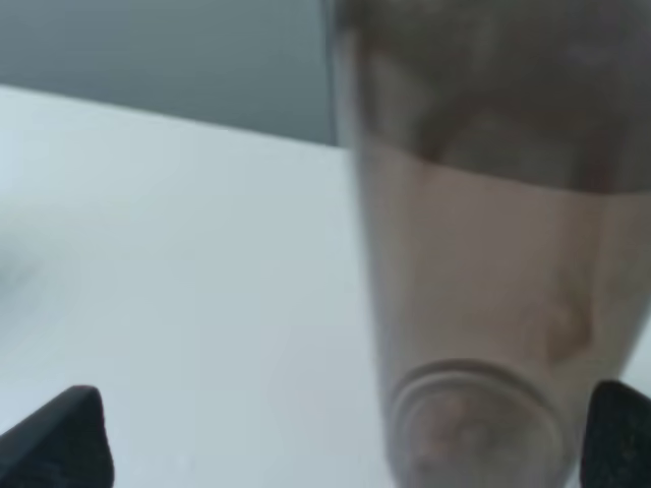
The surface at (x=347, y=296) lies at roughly 10 inches from the camera.
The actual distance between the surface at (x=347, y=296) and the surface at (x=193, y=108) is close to 13 inches.
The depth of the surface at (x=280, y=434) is 9 inches.
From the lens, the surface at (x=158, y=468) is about 8 inches away.
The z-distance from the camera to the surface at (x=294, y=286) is 10 inches.
